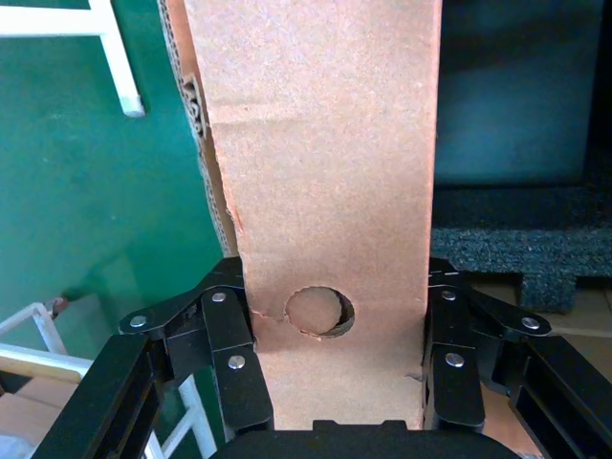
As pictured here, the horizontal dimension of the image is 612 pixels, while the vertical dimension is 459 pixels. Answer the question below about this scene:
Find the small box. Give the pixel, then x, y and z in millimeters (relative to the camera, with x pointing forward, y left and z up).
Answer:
(327,154), at (103, -5, 18)

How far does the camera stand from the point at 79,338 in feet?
5.66

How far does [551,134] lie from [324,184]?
364 millimetres

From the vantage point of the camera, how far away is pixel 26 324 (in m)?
1.50

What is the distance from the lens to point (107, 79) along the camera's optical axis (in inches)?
42.22

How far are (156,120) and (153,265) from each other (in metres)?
0.53

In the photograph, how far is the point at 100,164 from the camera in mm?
1237

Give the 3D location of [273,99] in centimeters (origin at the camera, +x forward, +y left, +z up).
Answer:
(9.9, 0.8, 3.1)

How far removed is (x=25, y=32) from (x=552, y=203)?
973 mm

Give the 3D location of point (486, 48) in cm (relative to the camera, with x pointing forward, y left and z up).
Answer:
(37.4, -16.2, 16.3)

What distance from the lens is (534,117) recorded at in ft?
1.26

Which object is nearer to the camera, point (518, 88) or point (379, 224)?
point (379, 224)

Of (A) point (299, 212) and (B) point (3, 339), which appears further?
(B) point (3, 339)

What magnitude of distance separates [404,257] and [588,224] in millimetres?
280

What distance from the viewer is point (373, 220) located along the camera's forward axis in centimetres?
10.9

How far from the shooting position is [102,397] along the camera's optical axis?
0.09 meters

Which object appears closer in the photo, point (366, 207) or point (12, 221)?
point (366, 207)

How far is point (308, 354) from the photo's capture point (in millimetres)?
129
